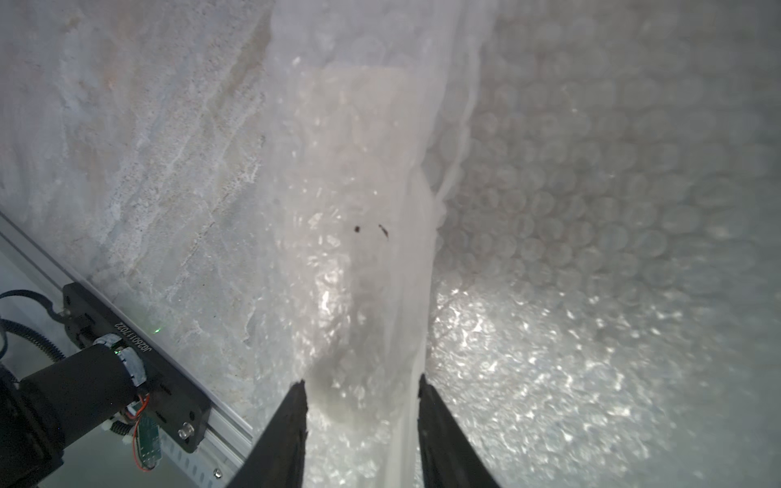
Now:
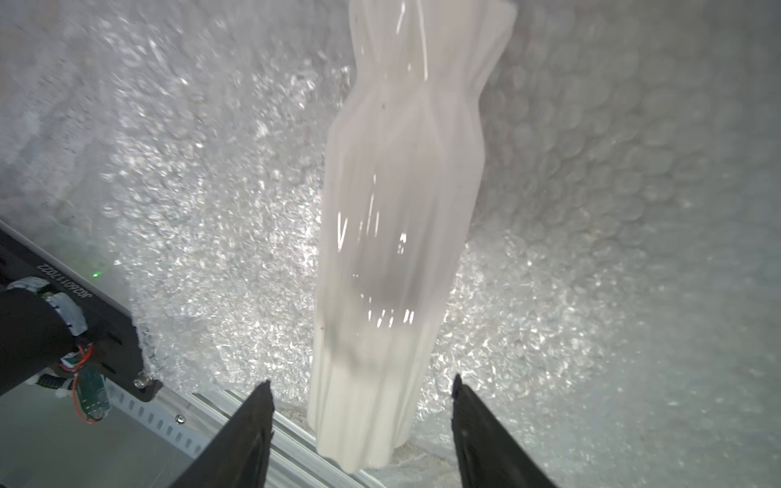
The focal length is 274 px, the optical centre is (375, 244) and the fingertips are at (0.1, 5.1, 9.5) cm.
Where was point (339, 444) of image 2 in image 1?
out of view
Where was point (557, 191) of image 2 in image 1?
[558, 229]
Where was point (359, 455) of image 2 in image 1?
out of view
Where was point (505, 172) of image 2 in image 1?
[495, 214]
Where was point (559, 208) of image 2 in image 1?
[566, 247]
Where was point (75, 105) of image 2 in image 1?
[142, 195]
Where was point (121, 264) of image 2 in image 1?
[173, 322]
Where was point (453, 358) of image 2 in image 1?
[474, 421]
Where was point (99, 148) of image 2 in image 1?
[158, 226]
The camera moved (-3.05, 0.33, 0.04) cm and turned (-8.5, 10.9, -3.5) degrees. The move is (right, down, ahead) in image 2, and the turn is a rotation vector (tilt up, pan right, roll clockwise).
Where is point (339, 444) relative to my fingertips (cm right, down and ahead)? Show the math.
Same point in image 1: out of view, so can't triangulate
Depth ~ 13.3 cm
Right of the camera ~ -1.7 cm
Down from the camera ~ 9.1 cm
From the fingertips = (right, down, depth) - fingertips = (-1.7, 9.1, 13.3) - (0.1, 5.1, 9.5) = (-1.8, 4.0, 3.8) cm
Would the fingertips close on that exact spot? no
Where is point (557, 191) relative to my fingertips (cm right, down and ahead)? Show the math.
Same point in image 1: (558, 229)
Lens distortion: small
Corrected for the turn = (558, 229) rotated by (8.5, -10.9, 3.5) degrees = (494, 200)
Parallax in x = 494 - 557 = -63 px
Pixels from centre = 494 - 375 = 119 px
Depth = (focal length * move right - pixels from centre * move ahead) / parallax = (274 * (-3.05) - 119 * 0.04) / (-63) = (-835.7 - 4.76) / (-63) = -840.46 / (-63) = 13.3 cm
Right of the camera ~ 8.9 cm
Down from the camera ~ -2.4 cm
From the fingertips = (right, down, depth) - fingertips = (8.9, -2.4, 13.3) - (0.1, 5.1, 9.5) = (8.8, -7.5, 3.8) cm
Would the fingertips close on that exact spot? no
